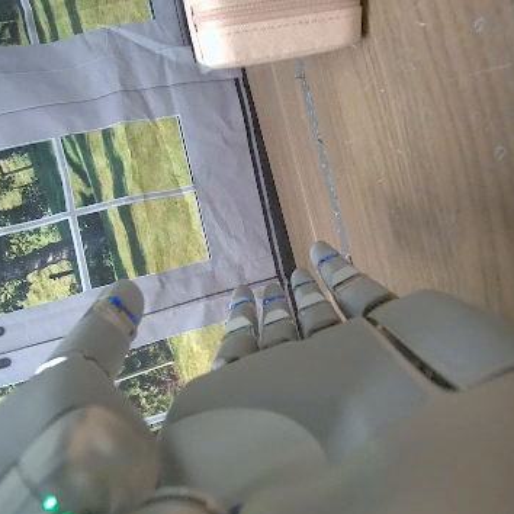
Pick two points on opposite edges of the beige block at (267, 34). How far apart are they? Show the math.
Physical size ~ 10.0 cm
Opposite edges: (190, 34), (362, 34)
Apparent size = 362 - 190 = 172 px
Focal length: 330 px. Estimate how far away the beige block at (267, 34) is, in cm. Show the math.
Depth = focal length * physical size / apparent size = 330 * 10.0 / 172 = 19.2 cm
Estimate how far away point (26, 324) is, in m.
0.503
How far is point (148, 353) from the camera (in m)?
0.527
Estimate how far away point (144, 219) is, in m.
0.525
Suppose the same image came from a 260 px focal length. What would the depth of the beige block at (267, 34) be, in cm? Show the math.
Depth = focal length * physical size / apparent size = 260 * 10.0 / 172 = 15.1 cm
